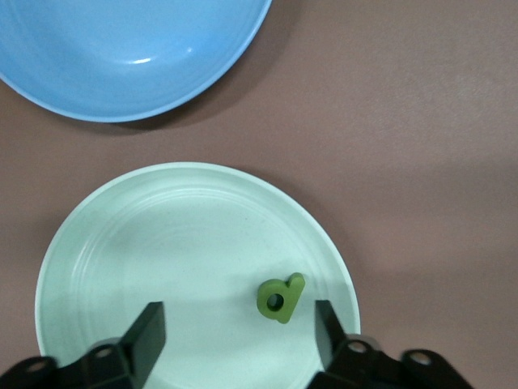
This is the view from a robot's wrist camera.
In this image, would the mint green plate located at column 162, row 243 be right or left of the green letter located at column 279, row 297?
Answer:
left
Taking the blue plate located at column 121, row 49 as the fixed target, in which direction, right or left, must the green letter located at column 279, row 297 travel within the frame?
Answer:
left
In the direction the gripper is pointing, would moving 27 mm take the fingertips beyond the blue plate located at column 121, row 49?
Answer:
Nope.
Direction in the image for moving the mint green plate located at column 162, row 243 to the blue plate located at column 121, row 49? Answer up or down.
Answer:
up
